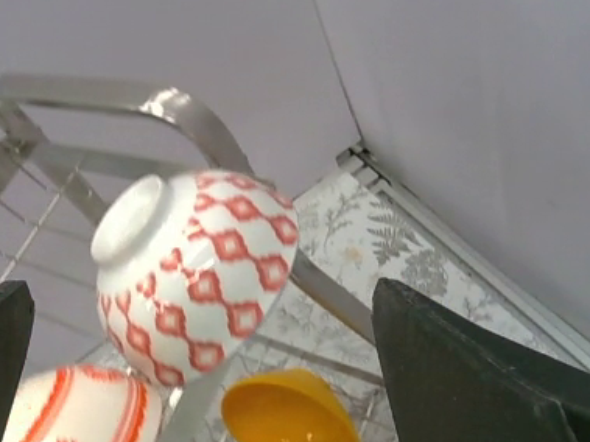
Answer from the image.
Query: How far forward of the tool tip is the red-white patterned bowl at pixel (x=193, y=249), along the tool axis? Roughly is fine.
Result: About 3 in.
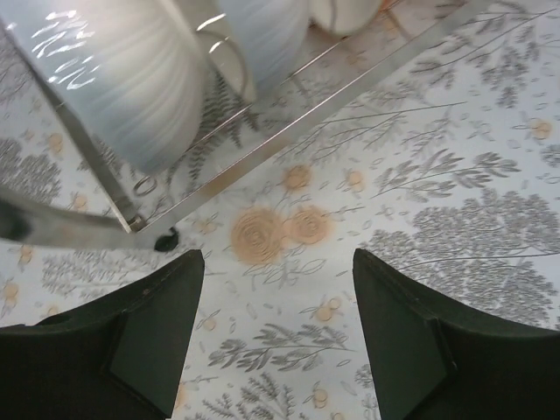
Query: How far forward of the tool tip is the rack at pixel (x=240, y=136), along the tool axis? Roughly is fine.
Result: About 6 in.
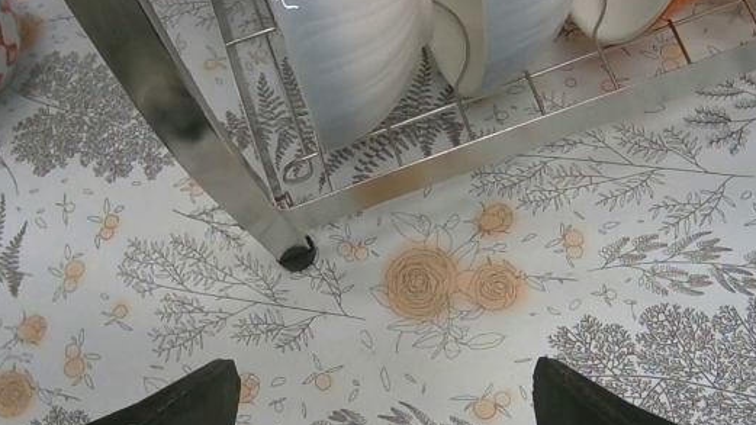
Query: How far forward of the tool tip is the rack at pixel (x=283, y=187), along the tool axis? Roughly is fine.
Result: About 8 in.
